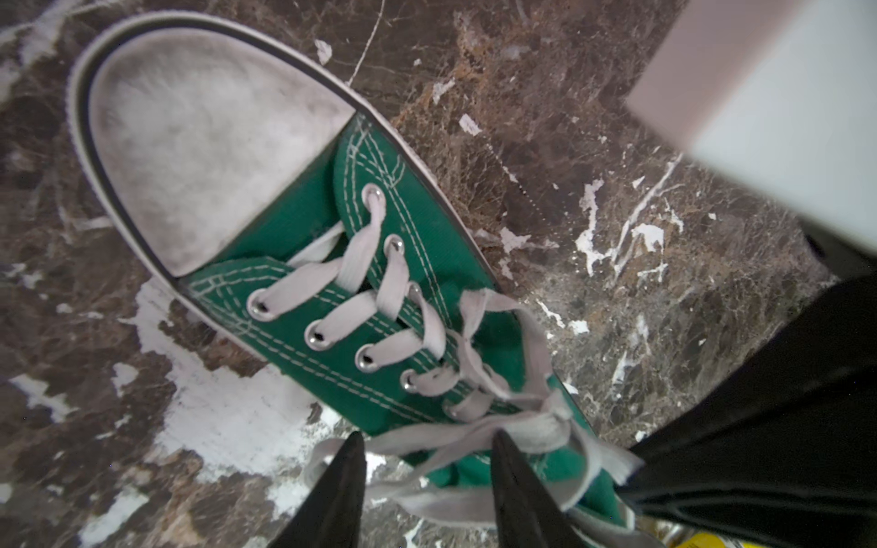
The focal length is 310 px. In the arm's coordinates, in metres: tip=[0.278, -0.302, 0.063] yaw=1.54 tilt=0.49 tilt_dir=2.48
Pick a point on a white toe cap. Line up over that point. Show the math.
White toe cap: pixel (199, 142)
Going straight down, the gripper lands at: (416, 437)
Gap right in the picture: about -0.058 m
Gap up in the picture: about 0.084 m
Picture right, in the arm's axes = (cos(yaw), sin(yaw)) = (cos(1.54), sin(1.54)) = (0.031, 1.000)
Picture up, in the arm's axes = (-sin(yaw), cos(yaw)) = (-1.000, 0.031)
Move = gap right * picture right + gap up * picture up = -0.058 * (0.031, 1.000) + 0.084 * (-1.000, 0.031) = (-0.086, -0.055) m
Target = tip + move = (0.278, -0.302) + (-0.086, -0.055) = (0.192, -0.357) m
Length of the move = sqrt((-0.086)^2 + (-0.055)^2) = 0.102 m
Lined up already (within 0.02 m)? 0.102 >= 0.02, so no
